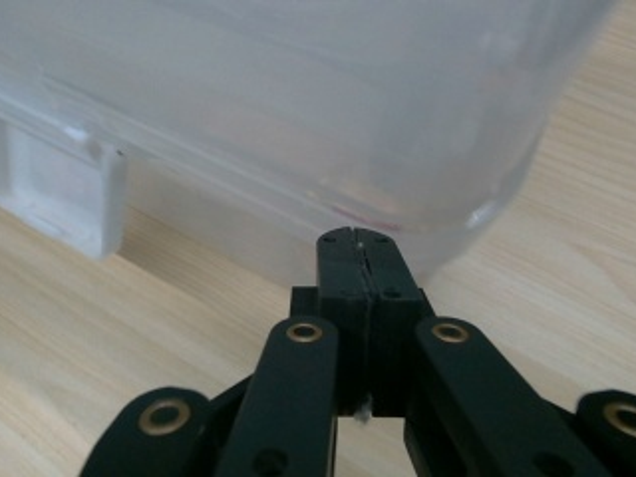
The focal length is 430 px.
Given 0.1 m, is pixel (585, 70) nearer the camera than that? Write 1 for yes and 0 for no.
0

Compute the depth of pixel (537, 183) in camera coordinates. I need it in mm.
Its depth is about 248 mm.

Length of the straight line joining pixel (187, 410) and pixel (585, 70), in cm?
32.7 cm

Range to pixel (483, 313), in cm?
Looks like 21.6 cm.

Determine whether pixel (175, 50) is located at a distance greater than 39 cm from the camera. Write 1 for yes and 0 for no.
0

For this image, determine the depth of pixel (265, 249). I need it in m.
About 0.233 m from the camera.

